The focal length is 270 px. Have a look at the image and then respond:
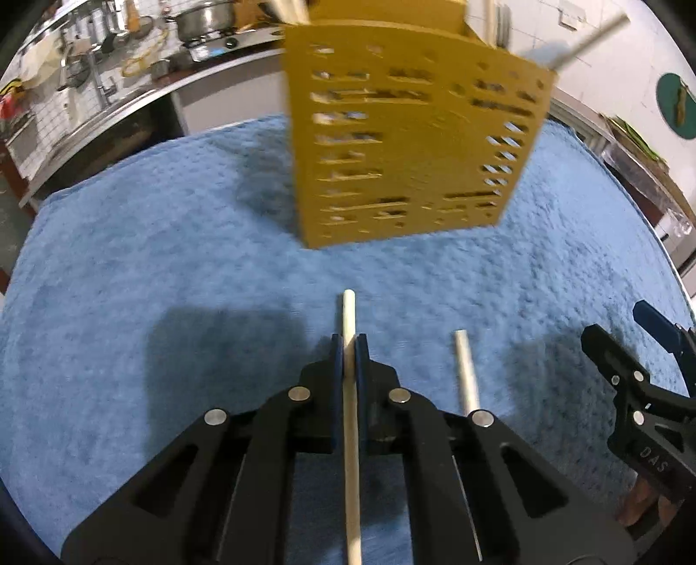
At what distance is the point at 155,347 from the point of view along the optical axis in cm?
12.7

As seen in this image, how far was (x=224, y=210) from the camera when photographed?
0.187 m

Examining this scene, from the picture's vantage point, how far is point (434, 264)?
16.4cm

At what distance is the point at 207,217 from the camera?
7.23 inches

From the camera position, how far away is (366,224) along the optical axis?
0.526ft

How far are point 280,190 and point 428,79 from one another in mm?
141

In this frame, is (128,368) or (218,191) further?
(218,191)

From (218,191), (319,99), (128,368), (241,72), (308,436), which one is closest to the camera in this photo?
(308,436)

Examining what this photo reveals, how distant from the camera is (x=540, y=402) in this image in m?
0.114

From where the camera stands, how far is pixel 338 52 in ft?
0.248

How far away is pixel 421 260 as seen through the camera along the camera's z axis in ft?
0.542

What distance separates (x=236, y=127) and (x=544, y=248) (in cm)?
34.7

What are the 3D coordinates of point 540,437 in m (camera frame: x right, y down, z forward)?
(0.109, 0.090, 0.102)

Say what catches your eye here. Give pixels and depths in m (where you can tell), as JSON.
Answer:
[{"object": "pale chopstick", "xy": [349, 317], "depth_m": 0.135}, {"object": "kitchen counter", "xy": [144, 96]}, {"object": "yellow perforated utensil holder", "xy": [413, 148], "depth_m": 0.121}, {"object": "blue towel", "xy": [131, 270], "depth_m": 0.156}]

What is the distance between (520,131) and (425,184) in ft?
0.240

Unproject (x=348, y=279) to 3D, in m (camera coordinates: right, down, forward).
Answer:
(0.000, 0.001, 0.156)

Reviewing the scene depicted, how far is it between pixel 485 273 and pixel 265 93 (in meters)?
1.075

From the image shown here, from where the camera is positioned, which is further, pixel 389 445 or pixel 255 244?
pixel 255 244
